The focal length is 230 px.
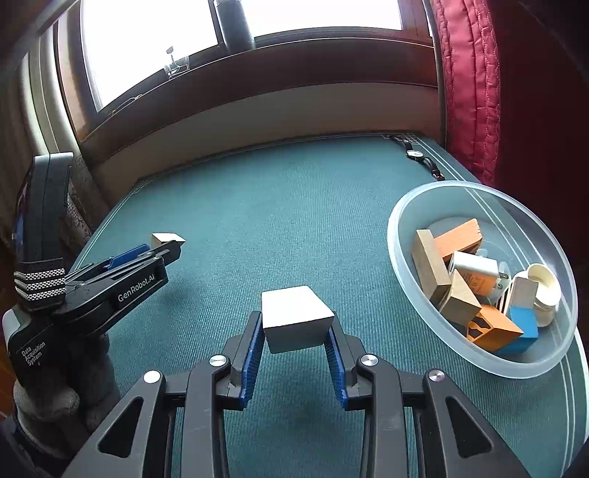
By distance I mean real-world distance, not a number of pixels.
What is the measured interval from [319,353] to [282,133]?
0.479 metres

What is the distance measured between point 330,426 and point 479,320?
127 mm

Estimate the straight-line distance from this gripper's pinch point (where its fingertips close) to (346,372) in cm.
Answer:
6.1

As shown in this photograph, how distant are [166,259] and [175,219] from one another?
0.173 meters

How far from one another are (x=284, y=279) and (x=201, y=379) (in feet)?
0.478

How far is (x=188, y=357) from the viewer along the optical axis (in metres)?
0.163

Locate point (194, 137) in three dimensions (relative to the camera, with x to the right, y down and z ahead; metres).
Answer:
(-0.252, -0.300, 0.463)

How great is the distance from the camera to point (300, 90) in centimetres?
39.3

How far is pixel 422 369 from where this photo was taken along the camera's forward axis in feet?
0.419

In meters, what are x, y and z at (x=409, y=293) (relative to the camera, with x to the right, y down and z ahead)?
(0.075, 0.024, 0.136)

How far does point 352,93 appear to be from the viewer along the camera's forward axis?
39.2cm

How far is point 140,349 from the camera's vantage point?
0.171 m

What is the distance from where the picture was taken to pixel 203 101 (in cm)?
39.8

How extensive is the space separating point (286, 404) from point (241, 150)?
50.0cm

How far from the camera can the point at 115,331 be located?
0.189 m

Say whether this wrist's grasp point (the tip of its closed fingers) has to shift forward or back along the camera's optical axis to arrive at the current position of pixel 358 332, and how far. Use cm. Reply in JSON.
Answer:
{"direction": "forward", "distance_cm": 2.9}

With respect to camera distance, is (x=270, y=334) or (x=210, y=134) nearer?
(x=270, y=334)

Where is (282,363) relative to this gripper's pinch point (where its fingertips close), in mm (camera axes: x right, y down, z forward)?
(-11, 40, 23)

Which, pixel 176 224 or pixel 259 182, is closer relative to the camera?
pixel 176 224

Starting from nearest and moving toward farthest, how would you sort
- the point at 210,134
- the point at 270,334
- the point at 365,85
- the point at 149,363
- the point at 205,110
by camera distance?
the point at 270,334, the point at 149,363, the point at 365,85, the point at 205,110, the point at 210,134

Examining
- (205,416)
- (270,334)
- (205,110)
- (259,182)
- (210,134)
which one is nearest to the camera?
(205,416)

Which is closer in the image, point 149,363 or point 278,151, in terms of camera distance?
point 149,363

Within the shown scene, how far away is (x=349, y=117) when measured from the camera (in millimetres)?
433

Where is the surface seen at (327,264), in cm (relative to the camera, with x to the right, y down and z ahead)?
(2.9, 0.6, 20.8)

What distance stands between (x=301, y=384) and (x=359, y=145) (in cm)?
41.4

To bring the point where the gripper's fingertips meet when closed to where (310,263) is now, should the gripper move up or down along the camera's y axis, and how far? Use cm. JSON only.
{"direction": "up", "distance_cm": 3.2}

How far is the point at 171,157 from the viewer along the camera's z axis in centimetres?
49.6
